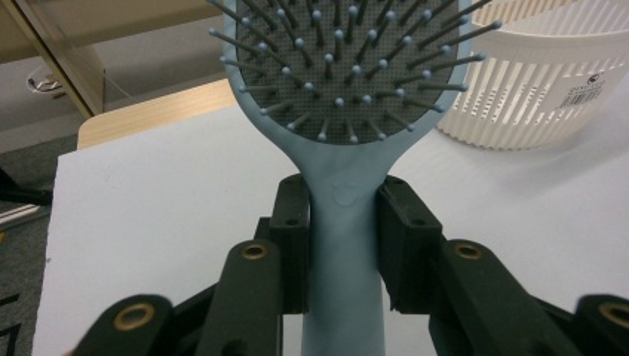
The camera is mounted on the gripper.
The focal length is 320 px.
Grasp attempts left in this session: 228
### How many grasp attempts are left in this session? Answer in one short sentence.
There are 228 grasp attempts left in this session.

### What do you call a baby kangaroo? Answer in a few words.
A joey

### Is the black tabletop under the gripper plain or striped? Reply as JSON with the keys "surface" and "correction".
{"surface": "plain", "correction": "The tabletop is white, not black."}

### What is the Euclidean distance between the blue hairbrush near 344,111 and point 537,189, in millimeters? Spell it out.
two hundred thirty-three millimetres

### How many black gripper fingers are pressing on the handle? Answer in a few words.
Two fingers

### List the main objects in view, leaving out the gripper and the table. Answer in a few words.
Blue hairbrush, white plastic basket

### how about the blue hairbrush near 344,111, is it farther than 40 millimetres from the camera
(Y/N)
Y

